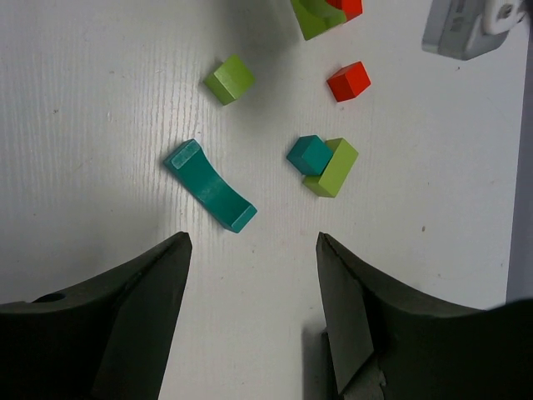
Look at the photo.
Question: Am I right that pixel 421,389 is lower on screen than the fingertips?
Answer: Yes

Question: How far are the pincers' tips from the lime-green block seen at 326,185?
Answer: About 15.7 cm

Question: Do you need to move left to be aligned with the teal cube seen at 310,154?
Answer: No

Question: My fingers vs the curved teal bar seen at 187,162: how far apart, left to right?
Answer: Left 5.1 cm

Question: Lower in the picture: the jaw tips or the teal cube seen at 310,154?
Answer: The jaw tips

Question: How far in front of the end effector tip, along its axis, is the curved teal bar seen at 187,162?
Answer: About 8.9 cm

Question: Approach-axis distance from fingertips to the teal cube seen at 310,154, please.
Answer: About 12.8 cm

